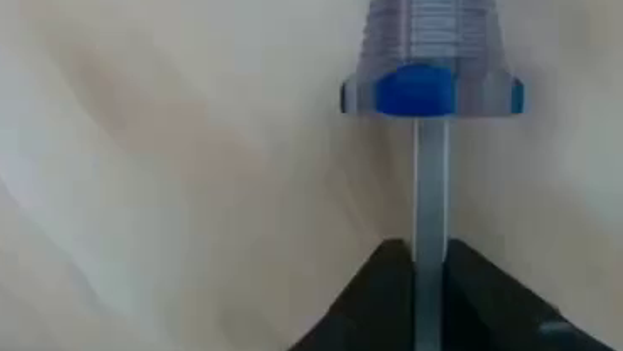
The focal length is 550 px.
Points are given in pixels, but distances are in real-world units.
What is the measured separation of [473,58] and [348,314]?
0.04m

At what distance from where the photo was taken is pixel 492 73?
8.4 cm

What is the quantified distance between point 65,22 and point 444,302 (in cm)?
9.6

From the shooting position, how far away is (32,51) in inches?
4.79

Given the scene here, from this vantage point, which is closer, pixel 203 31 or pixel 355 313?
pixel 355 313

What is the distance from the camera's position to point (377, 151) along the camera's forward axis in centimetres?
11.2

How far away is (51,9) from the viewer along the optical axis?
4.75 inches

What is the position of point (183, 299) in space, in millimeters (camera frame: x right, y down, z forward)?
(-26, 26, 119)

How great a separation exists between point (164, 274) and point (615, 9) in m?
0.11

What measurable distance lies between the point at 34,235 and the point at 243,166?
4.8 cm

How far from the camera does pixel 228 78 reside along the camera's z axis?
4.55 inches

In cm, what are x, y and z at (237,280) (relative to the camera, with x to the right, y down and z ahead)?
(-1.5, 2.2, 11.7)

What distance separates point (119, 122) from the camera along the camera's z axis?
4.70 inches

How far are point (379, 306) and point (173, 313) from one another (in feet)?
0.20

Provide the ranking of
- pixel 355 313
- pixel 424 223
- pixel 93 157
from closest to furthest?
pixel 355 313
pixel 424 223
pixel 93 157

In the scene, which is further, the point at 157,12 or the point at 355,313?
the point at 157,12

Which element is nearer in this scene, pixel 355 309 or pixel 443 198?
pixel 355 309

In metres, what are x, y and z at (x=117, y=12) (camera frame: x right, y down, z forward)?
(-0.040, -0.034, 0.119)

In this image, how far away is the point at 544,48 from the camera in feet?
0.35

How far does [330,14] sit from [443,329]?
6.6 cm

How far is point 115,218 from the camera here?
0.12 metres

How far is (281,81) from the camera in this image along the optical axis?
0.11 metres

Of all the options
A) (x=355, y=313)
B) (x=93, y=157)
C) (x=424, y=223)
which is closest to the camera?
(x=355, y=313)
